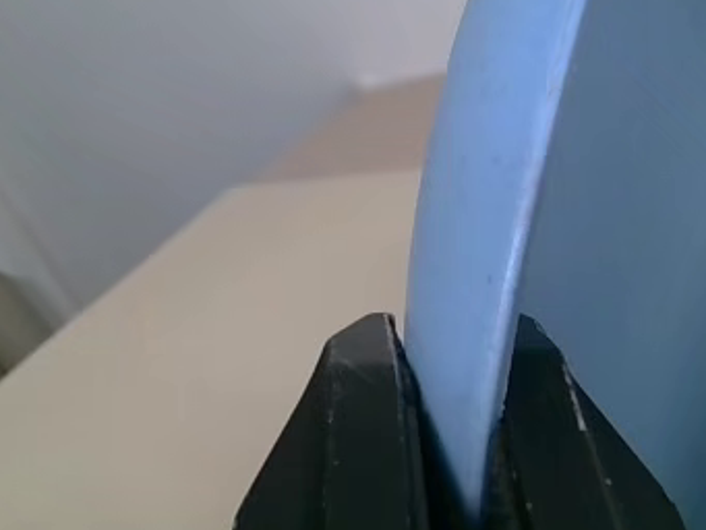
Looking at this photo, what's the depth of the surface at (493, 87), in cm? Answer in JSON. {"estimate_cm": 7.3}
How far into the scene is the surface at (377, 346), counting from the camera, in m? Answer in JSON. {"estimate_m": 0.077}
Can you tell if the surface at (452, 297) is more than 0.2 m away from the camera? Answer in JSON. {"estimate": false}
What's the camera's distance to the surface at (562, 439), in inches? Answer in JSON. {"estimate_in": 2.6}
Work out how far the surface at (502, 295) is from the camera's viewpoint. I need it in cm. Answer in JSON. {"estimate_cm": 6.6}
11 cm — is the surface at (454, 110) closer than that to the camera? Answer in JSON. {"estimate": true}
